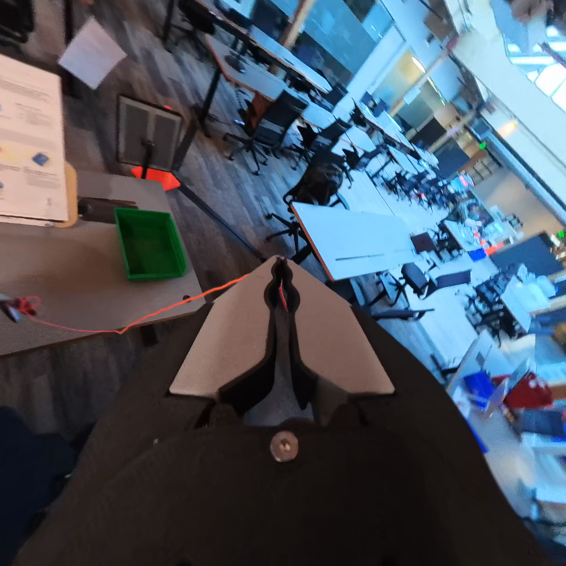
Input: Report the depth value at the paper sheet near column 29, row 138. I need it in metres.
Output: 0.71 m.
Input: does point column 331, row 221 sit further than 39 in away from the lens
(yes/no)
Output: yes
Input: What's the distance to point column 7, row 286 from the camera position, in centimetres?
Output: Roughly 72 cm from the viewpoint.
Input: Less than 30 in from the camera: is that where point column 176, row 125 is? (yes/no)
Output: no
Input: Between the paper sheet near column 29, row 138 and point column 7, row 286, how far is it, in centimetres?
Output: Around 45 cm.
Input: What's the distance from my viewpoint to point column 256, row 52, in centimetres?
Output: Roughly 405 cm from the viewpoint.
